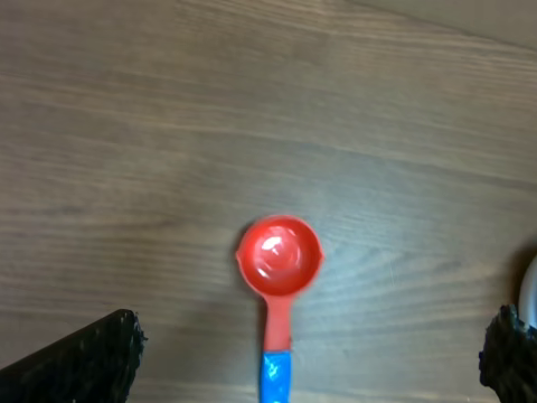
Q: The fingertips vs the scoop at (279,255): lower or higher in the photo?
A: lower
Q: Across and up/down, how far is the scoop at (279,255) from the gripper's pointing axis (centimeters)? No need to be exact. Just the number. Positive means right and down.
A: -3, 10
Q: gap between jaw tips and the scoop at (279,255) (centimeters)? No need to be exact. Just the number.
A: 20
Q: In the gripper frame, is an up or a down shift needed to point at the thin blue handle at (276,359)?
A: down
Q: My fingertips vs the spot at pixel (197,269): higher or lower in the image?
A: lower
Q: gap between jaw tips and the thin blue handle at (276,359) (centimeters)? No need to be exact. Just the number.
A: 21
